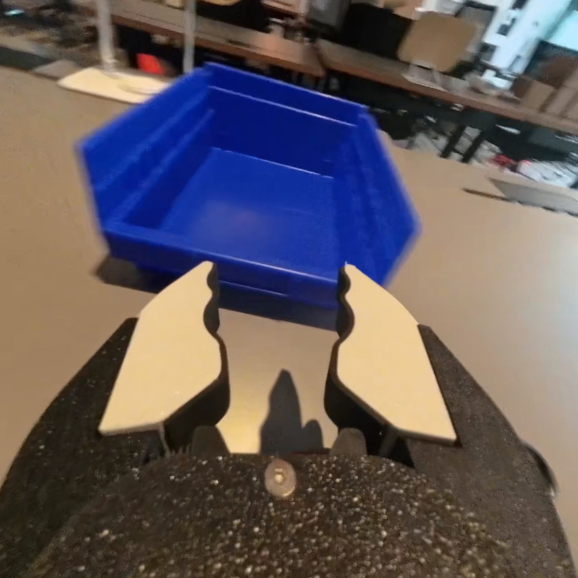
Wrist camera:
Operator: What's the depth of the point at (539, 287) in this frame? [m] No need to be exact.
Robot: 0.38 meters from the camera.
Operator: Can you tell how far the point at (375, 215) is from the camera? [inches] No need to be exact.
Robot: I'd say 9 inches.
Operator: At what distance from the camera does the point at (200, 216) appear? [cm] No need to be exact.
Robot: Roughly 29 centimeters.
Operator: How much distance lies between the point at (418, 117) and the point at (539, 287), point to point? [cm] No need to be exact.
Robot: That's roughly 210 centimeters.
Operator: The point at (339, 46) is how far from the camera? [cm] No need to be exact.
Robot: Somewhere near 183 centimeters.
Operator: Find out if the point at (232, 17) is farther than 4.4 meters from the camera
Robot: No
